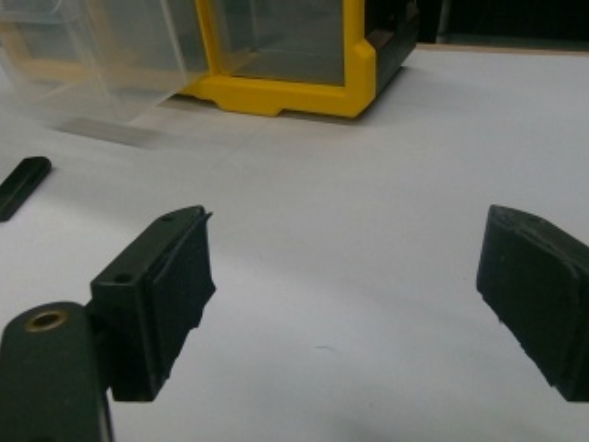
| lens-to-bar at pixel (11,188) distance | 0.25 m |
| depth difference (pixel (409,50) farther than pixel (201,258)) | 0.25 m |
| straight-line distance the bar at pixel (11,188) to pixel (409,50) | 0.32 m |
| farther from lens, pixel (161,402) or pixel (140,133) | pixel (140,133) |
